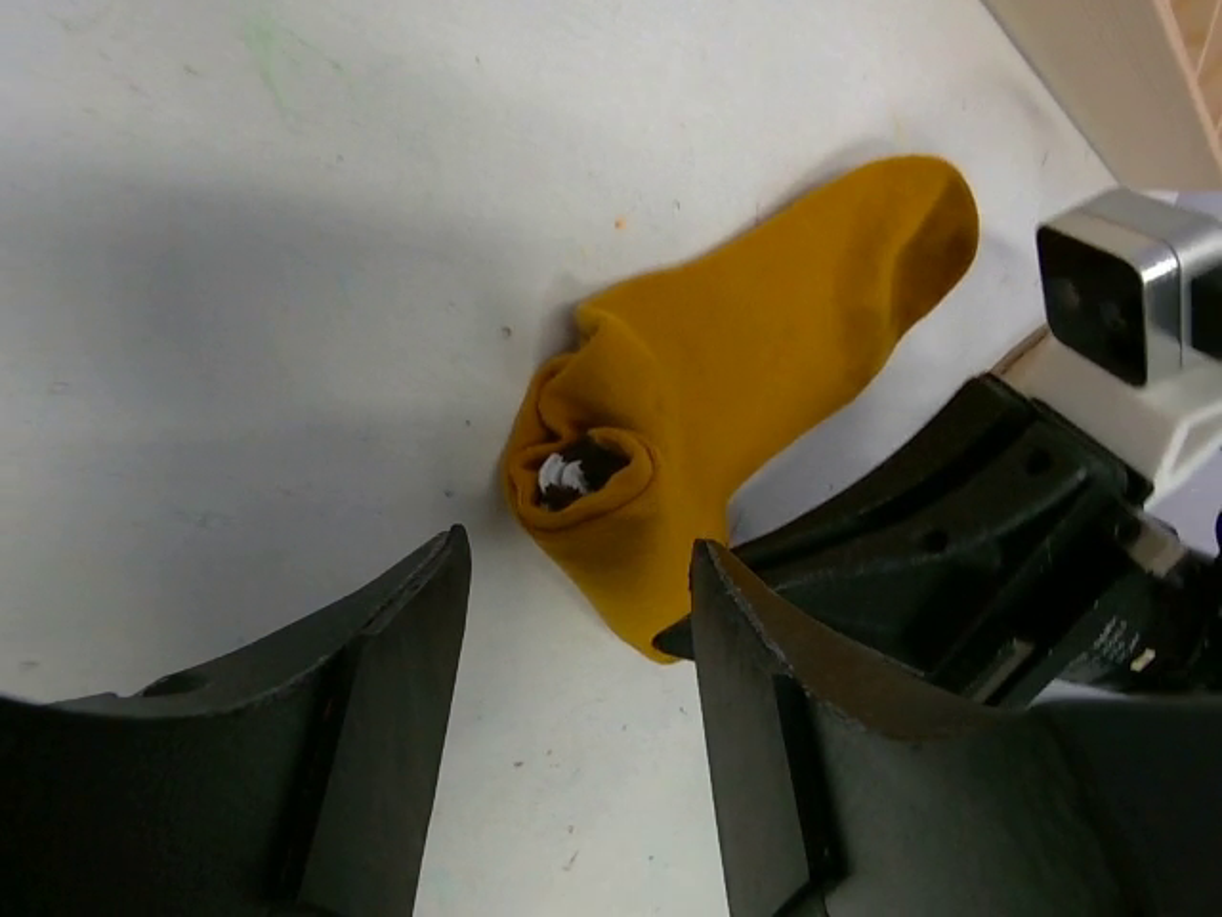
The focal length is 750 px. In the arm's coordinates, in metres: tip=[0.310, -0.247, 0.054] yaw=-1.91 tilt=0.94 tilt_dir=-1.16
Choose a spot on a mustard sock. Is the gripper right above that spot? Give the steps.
Mustard sock: at (715, 358)
Spot straight below the gripper: (454, 498)
Gap right in the image: about 0.085 m
Gap up in the image: about 0.026 m
Image right, in the arm's axes = (cos(yaw), sin(yaw)) = (cos(-1.91), sin(-1.91)) = (-0.333, -0.943)
Image up, in the arm's axes = (-sin(yaw), cos(yaw)) = (0.943, -0.333)
Move = gap right * image right + gap up * image up = 0.085 * (-0.333, -0.943) + 0.026 * (0.943, -0.333) = (-0.004, -0.089) m
Goal = tip + move = (0.310, -0.247) + (-0.004, -0.089) = (0.306, -0.336) m
Length of the move = sqrt((-0.004)^2 + (-0.089)^2) = 0.089 m
Lined up (within 0.02 m)? 0.089 >= 0.02, so no
